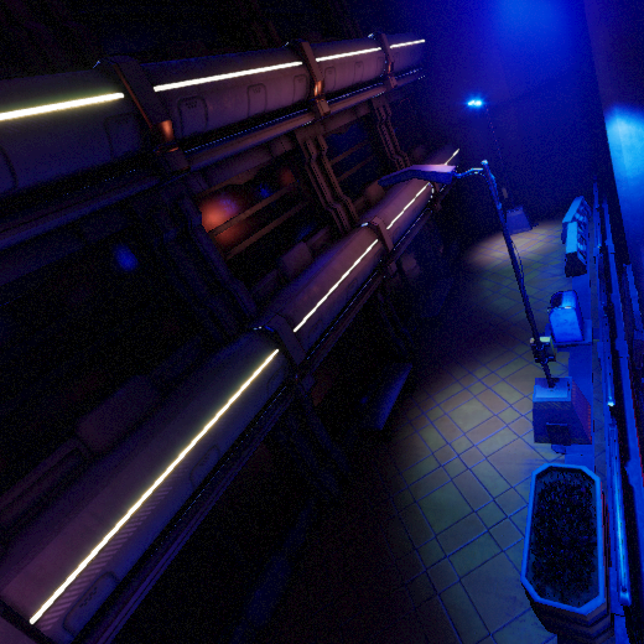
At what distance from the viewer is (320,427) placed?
9.51 meters

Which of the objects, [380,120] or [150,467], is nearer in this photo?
[150,467]

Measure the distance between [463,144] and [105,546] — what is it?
18.7 metres

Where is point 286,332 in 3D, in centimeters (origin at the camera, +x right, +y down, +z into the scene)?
(-64, 18, 764)

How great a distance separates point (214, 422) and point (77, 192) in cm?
383

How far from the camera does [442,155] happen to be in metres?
16.0

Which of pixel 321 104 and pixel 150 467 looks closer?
pixel 150 467

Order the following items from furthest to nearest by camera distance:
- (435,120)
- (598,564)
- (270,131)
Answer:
(435,120) > (270,131) > (598,564)

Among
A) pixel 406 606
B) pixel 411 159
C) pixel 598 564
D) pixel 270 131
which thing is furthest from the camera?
pixel 411 159

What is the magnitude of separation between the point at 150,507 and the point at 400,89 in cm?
1698

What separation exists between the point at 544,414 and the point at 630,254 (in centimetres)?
836

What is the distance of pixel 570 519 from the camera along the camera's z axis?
5882 millimetres

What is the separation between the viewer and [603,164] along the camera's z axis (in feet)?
53.8

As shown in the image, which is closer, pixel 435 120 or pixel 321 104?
pixel 321 104

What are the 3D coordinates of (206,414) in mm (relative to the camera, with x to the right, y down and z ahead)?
(-1752, 1397, 6350)

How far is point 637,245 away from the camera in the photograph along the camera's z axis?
39.3ft

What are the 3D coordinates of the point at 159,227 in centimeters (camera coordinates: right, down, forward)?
(-270, -161, 676)

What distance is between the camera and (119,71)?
5681mm

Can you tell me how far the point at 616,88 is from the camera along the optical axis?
11.8 meters

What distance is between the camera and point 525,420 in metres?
8.80

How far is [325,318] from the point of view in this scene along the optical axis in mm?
8747

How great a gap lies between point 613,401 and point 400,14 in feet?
56.0

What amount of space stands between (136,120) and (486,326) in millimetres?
10819
